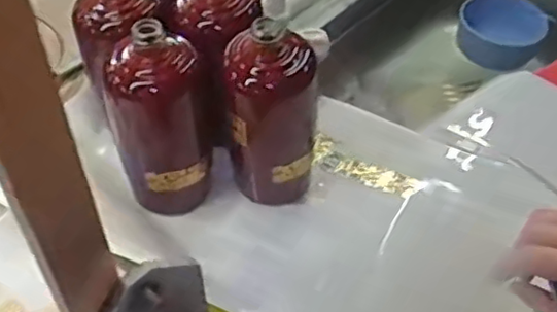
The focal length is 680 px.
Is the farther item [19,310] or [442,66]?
[442,66]

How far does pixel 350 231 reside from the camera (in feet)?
2.104

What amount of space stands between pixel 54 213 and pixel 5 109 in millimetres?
77

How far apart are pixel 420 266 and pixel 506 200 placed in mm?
135

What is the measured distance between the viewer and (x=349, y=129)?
732 mm

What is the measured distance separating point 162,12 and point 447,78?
1.563ft

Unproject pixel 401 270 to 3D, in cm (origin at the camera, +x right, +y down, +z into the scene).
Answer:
(11.0, 10.3, 61.3)

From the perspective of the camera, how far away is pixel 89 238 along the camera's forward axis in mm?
400

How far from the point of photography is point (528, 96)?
2.549ft

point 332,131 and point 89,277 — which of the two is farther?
point 332,131

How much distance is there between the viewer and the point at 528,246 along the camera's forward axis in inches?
18.31

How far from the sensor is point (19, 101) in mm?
313

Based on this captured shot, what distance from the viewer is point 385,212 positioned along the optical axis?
65.6 cm

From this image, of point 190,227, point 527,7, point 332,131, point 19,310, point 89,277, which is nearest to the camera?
point 89,277

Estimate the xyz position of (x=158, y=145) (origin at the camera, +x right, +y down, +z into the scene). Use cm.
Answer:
(-10.5, -0.9, 59.9)

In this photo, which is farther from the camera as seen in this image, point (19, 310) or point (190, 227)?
point (190, 227)

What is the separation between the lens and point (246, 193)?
66.3 centimetres

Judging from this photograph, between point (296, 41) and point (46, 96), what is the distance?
27.3 cm

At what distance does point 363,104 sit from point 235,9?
1.010ft

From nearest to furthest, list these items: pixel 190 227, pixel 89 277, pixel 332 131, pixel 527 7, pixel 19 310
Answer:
1. pixel 89 277
2. pixel 19 310
3. pixel 190 227
4. pixel 332 131
5. pixel 527 7

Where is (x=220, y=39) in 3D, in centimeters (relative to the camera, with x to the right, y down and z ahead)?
(-5.1, -10.4, 60.8)

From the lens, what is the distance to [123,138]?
603 mm

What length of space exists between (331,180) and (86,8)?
0.279 meters
